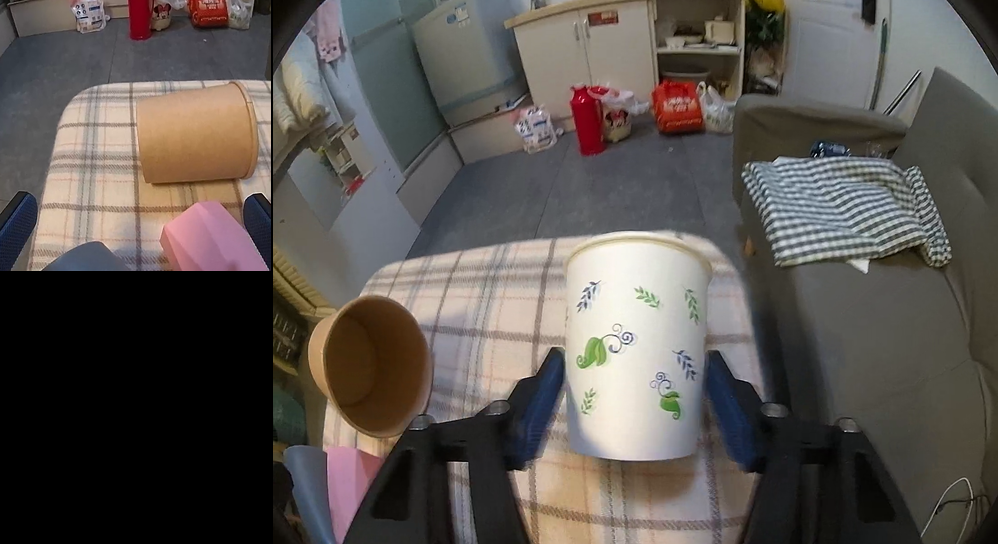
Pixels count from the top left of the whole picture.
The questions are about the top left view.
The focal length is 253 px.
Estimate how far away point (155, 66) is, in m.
1.254
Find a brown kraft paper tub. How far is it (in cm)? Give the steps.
Pixel: (196, 132)
Edges: (137, 140), (257, 128)
Apparent size = √((257 − 137)² + (140 − 128)²) = 121 px
Real size ≈ 8.9 cm
Distance from the camera = focal length × real size / apparent size = 253 × 8.9 / 121 = 18.6 cm
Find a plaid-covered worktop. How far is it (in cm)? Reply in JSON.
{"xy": [100, 154], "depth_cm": 25.5}
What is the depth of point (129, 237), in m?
0.194
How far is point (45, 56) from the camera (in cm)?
139.7
